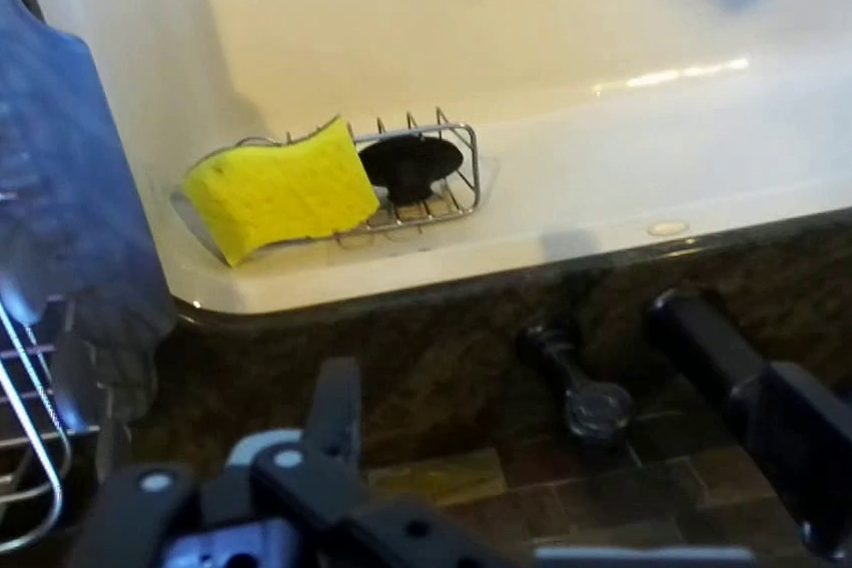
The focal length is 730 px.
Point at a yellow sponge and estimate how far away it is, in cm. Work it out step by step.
Position in the image: (273, 194)
Edges: (202, 216), (362, 165)
Apparent size = sqrt((362 - 202)^2 + (216 - 165)^2) = 168 px
Physical size ≈ 11.3 cm
Distance = focal length * physical size / apparent size = 730 * 11.3 / 168 = 49.1 cm
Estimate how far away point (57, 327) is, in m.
0.440
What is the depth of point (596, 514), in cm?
49.8
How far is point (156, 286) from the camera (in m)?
0.429
